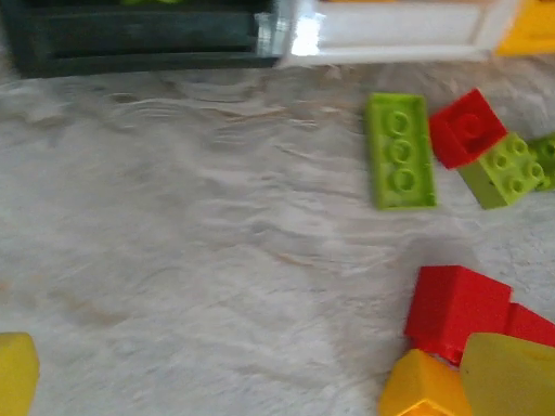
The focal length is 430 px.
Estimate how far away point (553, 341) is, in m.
0.206
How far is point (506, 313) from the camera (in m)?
0.204
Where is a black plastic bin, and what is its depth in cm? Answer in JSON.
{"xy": [231, 24], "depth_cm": 18.9}
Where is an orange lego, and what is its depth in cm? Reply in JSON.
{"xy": [424, 408], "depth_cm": 19.7}
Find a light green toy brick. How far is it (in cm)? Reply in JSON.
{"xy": [395, 116], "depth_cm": 23.4}
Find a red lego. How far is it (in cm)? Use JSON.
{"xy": [465, 129], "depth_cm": 22.9}
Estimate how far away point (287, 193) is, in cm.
22.4
